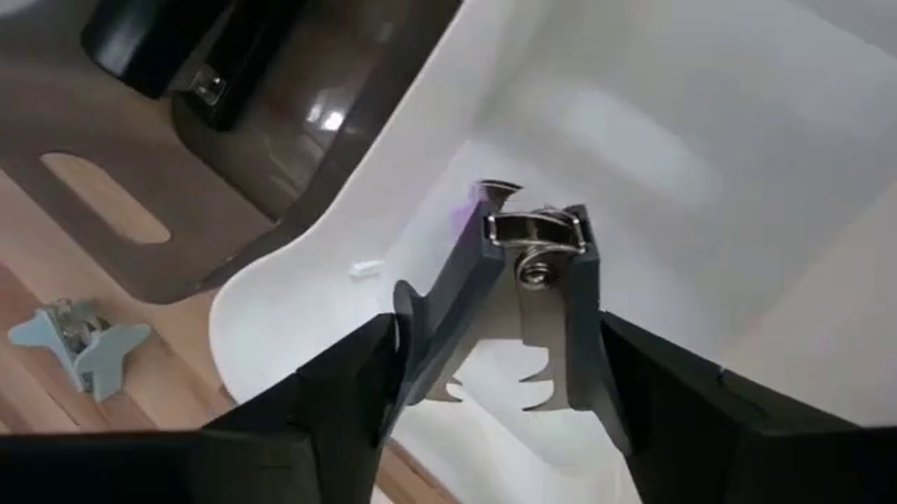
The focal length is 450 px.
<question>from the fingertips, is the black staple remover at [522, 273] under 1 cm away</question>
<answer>no</answer>
